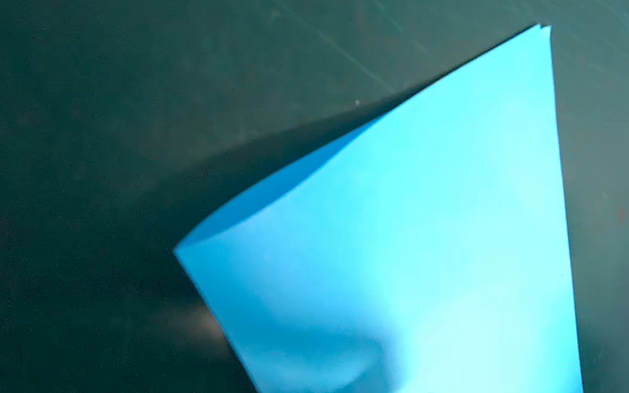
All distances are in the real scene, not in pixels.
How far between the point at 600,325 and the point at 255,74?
160 millimetres

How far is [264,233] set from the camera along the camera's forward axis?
77 mm

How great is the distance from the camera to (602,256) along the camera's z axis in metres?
0.13

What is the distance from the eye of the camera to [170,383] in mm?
79

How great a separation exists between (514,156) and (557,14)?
0.04 metres

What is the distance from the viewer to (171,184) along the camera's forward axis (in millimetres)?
69

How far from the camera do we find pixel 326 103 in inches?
2.97

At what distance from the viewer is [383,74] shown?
7.8cm

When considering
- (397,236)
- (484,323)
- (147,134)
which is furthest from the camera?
(484,323)

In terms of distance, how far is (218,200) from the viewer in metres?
0.07

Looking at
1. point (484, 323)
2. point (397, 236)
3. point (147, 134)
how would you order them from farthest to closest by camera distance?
1. point (484, 323)
2. point (397, 236)
3. point (147, 134)

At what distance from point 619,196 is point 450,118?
9.1cm

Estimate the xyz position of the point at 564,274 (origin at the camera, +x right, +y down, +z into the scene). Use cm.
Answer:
(8.4, 2.5, 12.5)

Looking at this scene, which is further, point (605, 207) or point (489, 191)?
point (605, 207)

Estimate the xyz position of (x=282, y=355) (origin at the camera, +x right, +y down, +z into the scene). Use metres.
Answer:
(-0.005, 0.029, 0.086)

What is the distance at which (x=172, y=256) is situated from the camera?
7.3 cm

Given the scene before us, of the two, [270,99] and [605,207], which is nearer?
[270,99]

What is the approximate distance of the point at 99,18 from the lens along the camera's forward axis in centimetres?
6.0

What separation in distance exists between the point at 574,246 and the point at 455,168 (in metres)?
0.07

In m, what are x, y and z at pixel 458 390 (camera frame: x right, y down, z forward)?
(0.042, 0.051, 0.114)

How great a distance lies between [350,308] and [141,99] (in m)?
0.05

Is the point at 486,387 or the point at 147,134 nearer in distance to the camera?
the point at 147,134
